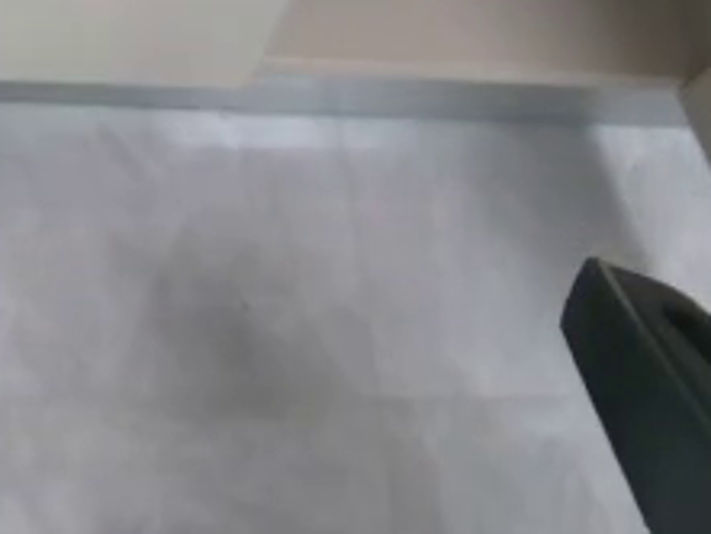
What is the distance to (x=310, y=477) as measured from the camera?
2.792 feet

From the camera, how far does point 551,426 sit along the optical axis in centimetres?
95.2

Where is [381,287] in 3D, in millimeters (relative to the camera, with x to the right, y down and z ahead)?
(17, 20, 944)

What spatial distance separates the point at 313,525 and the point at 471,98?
1.371 ft

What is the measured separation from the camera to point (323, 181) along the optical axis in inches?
37.85

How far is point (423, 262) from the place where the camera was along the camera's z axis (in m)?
0.969

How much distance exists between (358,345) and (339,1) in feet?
0.921

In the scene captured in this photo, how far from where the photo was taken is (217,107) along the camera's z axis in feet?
3.100

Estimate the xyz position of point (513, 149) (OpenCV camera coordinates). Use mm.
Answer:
(137, -107, 1047)

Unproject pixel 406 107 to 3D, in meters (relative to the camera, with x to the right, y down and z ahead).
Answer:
(0.039, -0.143, 1.001)

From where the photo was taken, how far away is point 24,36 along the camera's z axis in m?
0.726

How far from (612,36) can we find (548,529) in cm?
41.0

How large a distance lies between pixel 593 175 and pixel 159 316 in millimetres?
449

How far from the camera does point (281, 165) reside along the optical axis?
95.1 centimetres

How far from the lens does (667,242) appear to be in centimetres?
107.2

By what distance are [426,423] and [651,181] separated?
0.350 meters

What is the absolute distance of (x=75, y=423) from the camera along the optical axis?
797 millimetres

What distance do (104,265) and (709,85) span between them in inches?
19.90
